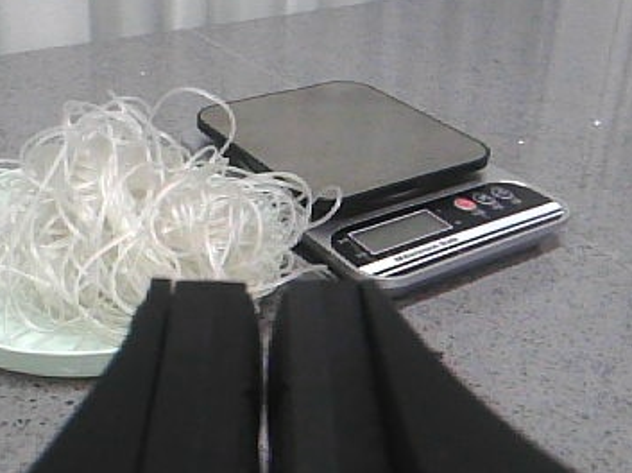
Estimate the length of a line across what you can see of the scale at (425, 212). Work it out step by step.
Real span ~ 17.8 cm
Edge pixels: (235, 120), (502, 254)
Span in the image = sqrt((502 - 235)**2 + (254 - 120)**2) = 299 px
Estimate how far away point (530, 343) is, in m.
0.41
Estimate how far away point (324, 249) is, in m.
0.43
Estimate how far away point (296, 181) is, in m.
0.46
